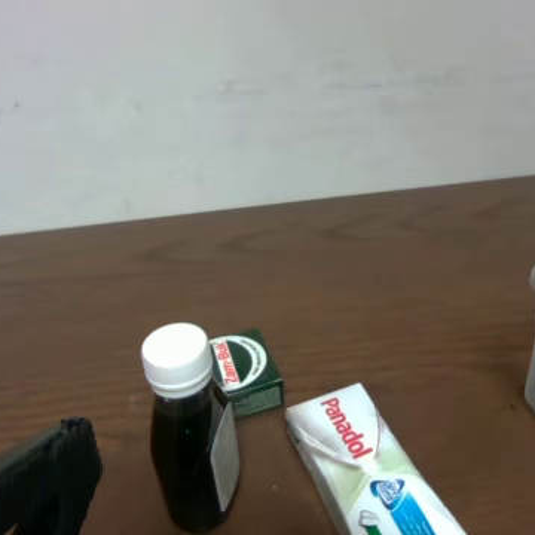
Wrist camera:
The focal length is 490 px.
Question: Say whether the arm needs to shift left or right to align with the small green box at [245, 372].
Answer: left

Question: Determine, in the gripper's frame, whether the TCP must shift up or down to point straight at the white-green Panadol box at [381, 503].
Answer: down

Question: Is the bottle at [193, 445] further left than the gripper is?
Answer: yes

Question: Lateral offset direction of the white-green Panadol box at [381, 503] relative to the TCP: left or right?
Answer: right

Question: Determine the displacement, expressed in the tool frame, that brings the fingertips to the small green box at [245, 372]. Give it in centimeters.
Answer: 4.5 left, then 13.0 down, then 18.6 forward

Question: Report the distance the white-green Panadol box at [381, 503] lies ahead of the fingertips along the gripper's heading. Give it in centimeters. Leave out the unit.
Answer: 8.7

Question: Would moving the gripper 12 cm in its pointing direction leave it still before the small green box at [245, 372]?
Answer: yes

